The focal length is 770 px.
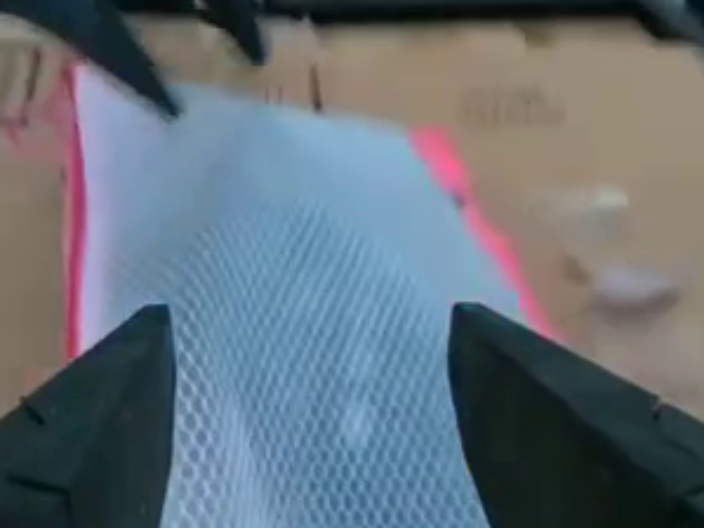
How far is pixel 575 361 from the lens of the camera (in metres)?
0.094

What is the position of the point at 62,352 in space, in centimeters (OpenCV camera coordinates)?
(-12.1, 3.7, 30.9)

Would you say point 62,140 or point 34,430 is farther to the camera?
point 62,140

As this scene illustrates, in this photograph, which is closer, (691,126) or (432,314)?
(432,314)

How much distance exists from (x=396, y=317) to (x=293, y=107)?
214mm

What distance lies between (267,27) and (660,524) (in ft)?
1.614

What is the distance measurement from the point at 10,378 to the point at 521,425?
0.853ft

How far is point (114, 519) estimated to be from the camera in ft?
0.231

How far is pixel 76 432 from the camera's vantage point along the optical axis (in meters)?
0.067

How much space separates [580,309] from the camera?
361 millimetres

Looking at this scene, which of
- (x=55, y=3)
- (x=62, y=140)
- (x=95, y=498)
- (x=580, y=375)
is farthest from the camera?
(x=62, y=140)

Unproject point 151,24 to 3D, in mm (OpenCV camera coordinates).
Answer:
(-135, -161, 497)

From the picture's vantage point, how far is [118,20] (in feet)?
0.746

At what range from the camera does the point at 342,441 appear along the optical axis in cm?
23.9

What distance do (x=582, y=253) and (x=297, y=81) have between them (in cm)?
19.9

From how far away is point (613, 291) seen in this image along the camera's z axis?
1.214ft

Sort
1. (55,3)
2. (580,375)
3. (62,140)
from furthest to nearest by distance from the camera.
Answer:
(62,140)
(55,3)
(580,375)

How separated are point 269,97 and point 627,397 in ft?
1.292

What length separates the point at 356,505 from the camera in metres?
0.228

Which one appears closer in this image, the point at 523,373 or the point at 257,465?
the point at 523,373

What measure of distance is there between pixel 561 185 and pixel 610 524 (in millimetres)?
365

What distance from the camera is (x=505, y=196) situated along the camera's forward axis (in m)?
0.413

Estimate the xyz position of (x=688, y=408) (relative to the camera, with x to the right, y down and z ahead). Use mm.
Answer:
(135, 58, 333)
